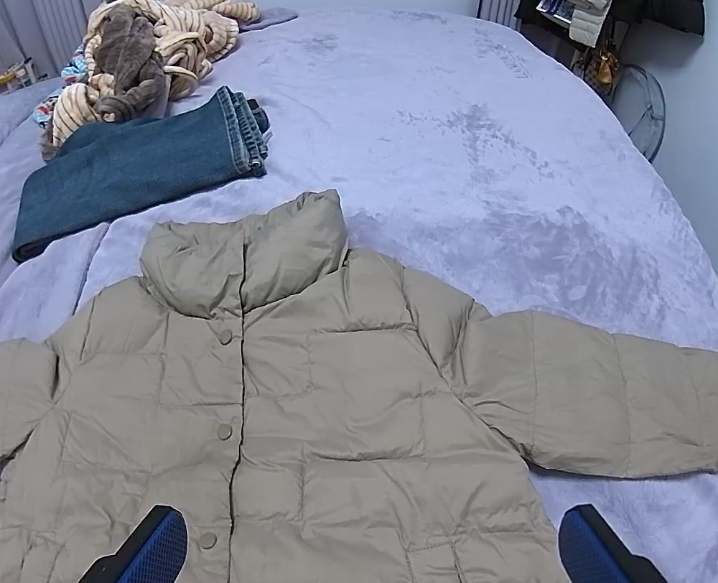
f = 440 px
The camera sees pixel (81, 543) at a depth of 282 mm.
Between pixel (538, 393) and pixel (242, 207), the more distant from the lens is pixel (242, 207).
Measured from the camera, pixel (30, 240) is 553 mm away.
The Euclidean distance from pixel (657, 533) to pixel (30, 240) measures 889 mm.
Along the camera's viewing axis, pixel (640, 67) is 1471 mm out.
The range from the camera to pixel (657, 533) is 296 mm.
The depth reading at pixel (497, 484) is 320 mm.
